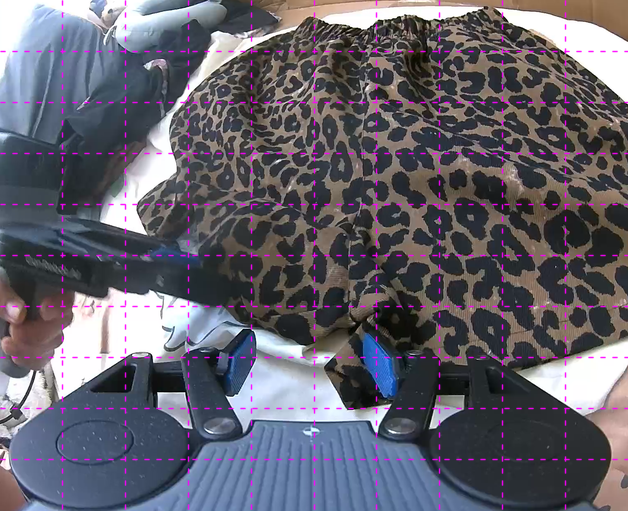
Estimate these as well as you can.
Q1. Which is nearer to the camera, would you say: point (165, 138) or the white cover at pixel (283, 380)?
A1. the white cover at pixel (283, 380)

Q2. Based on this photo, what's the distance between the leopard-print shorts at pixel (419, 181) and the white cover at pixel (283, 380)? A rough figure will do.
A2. 17 cm

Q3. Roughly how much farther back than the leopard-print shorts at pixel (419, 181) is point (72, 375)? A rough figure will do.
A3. 14 cm

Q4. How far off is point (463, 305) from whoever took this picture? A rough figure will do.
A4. 17 cm

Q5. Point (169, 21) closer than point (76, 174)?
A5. no

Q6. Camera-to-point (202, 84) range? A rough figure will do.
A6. 35 cm

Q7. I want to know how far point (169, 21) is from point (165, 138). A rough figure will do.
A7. 29 cm

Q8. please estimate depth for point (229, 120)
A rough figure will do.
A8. 32 cm

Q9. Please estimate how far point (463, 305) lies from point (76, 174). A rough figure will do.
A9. 54 cm

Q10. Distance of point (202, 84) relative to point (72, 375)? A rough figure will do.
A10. 48 cm

